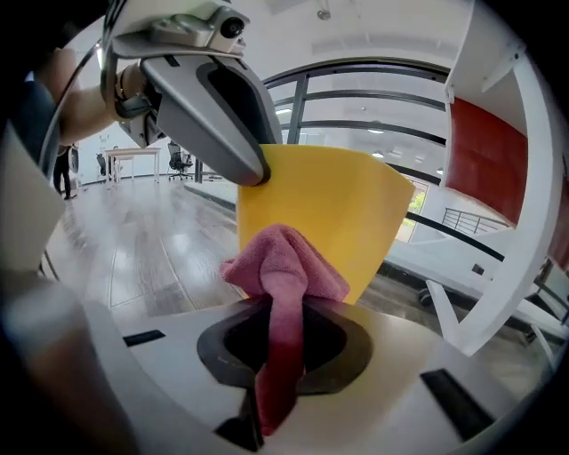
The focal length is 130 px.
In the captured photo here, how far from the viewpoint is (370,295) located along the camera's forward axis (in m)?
0.35

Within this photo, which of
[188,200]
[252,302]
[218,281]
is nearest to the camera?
[252,302]

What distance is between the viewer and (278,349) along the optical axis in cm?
6.7

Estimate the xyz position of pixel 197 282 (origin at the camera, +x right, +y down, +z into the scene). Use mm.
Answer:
(-243, 144, 310)

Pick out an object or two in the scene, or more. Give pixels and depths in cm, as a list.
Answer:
- pink cloth [282, 261]: 9.7 cm

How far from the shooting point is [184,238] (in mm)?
496

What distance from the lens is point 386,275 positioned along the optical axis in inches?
17.16

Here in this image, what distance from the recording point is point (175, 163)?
2730 mm

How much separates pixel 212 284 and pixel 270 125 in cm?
37.2

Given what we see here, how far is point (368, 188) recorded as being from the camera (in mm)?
69

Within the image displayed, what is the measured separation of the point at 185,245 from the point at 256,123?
54.7 centimetres

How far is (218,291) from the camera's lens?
0.978ft

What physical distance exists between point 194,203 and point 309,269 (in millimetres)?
1249

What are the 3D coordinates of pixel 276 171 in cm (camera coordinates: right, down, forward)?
(-0.8, -3.7, 8.4)

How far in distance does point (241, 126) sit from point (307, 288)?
4.62 inches

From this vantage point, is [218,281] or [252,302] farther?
[218,281]

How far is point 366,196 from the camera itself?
70 mm

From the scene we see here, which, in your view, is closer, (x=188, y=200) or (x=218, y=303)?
(x=218, y=303)
